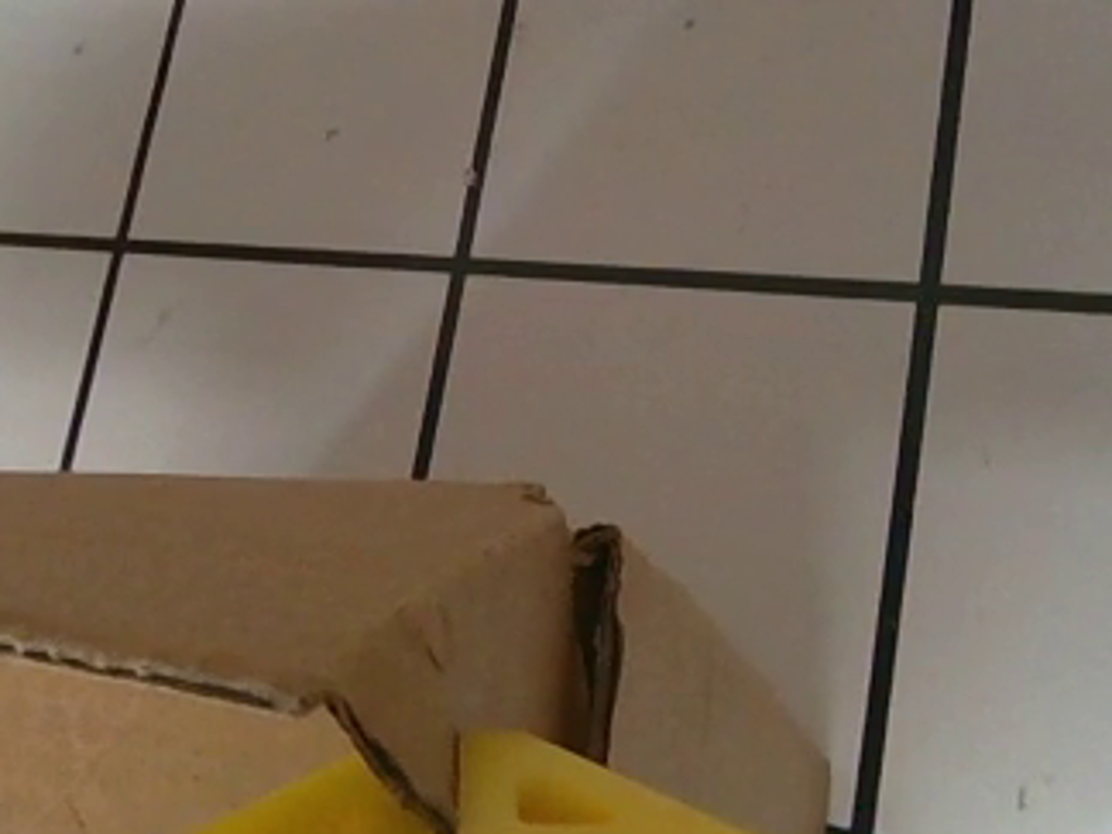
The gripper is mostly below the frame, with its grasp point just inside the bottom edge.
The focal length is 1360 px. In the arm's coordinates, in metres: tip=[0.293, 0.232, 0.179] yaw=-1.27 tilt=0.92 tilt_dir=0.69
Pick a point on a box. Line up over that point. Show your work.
Box: pixel (180, 650)
Going straight down, the gripper lands at: (888, 821)
Gap right in the picture ≈ -0.007 m
Gap up in the picture ≈ 0.010 m
Picture right, in the arm's axes = (cos(yaw), sin(yaw)) = (cos(-1.27), sin(-1.27)) = (0.296, -0.955)
Picture up, in the arm's axes = (-sin(yaw), cos(yaw)) = (0.955, 0.296)
Move = gap right × picture right + gap up × picture up = -0.007 × (0.296, -0.955) + 0.010 × (0.955, 0.296) = (0.007, 0.010) m
Target = tip + move = (0.293, 0.232) + (0.007, 0.010) = (0.300, 0.242) m
Length of the move = √(0.007² + 0.010²) = 0.012 m
Lined up before moving (within 0.02 m)? 0.012 < 0.02, so yes
